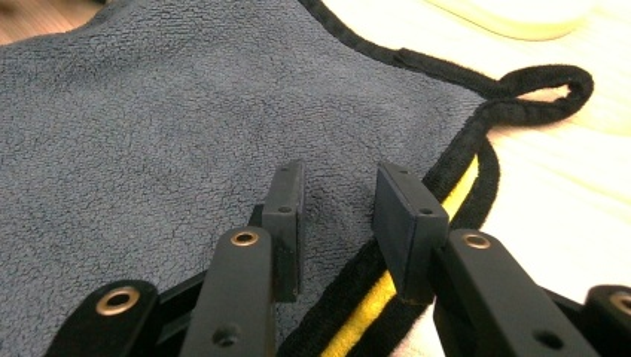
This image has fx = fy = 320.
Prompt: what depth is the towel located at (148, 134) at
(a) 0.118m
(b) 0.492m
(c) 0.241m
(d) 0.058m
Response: (a)

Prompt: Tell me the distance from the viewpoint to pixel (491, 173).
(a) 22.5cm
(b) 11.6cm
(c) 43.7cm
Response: (b)

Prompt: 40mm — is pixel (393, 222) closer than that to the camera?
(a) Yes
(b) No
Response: (b)

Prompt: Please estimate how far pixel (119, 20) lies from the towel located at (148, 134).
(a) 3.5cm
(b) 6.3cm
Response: (b)

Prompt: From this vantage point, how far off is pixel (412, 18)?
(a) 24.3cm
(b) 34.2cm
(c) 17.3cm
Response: (c)

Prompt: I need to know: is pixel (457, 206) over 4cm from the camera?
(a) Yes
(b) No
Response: (a)

